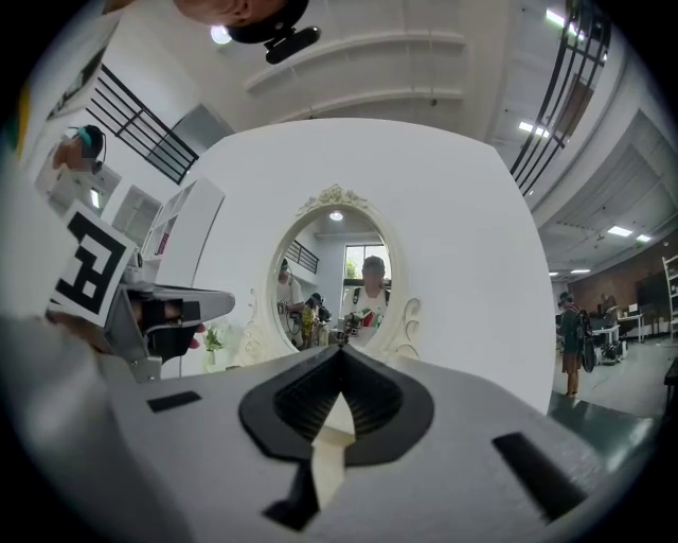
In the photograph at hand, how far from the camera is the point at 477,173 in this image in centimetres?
54.9

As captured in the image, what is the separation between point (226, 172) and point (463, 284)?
1.843 metres

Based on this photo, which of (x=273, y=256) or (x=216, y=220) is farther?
(x=216, y=220)

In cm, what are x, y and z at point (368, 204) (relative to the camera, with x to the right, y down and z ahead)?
(10.5, -24.2, 56.7)

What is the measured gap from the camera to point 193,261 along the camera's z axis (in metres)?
0.869

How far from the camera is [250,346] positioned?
1.724 ft

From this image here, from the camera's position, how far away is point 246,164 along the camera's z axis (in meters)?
1.036

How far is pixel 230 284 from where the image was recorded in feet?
2.257

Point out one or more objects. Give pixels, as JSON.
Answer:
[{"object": "mirror", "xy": [340, 285]}]

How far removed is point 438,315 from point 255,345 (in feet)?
2.077

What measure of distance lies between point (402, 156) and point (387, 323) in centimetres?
76.2

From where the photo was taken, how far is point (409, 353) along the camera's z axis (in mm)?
393

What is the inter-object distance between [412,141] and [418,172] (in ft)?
0.941

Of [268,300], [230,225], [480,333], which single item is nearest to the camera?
[480,333]

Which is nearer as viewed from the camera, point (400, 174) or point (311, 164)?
point (400, 174)

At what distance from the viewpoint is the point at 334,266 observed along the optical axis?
59.7 centimetres

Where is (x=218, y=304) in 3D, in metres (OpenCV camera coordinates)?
(-0.145, 0.043, 0.161)

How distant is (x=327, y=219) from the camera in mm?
659
